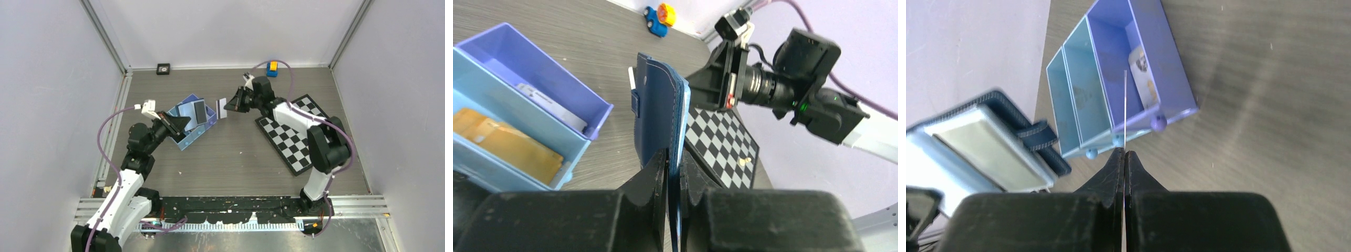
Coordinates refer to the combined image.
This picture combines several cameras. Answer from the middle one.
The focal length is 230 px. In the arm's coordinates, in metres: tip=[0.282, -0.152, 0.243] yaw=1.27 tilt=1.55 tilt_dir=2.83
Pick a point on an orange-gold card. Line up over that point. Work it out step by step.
Orange-gold card: pixel (502, 142)
Going straight down, the gripper lands at: (550, 226)
Error right in the picture ≈ -0.088 m
Error up in the picture ≈ 0.074 m
Picture right, in the arm's axes = (cos(yaw), sin(yaw)) = (cos(1.27), sin(1.27)) = (0.296, 0.955)
Picture up, in the arm's axes = (-sin(yaw), cos(yaw)) = (-0.955, 0.296)
Move = error right · picture right + error up · picture up = -0.088 · (0.296, 0.955) + 0.074 · (-0.955, 0.296) = (-0.097, -0.062) m
New position = tip + move = (0.282, -0.152) + (-0.097, -0.062) = (0.185, -0.214) m
Distance to move = √((-0.097)² + (-0.062)²) = 0.115 m
Lined up before moving (within 0.02 m)? 0.115 ≥ 0.02, so no
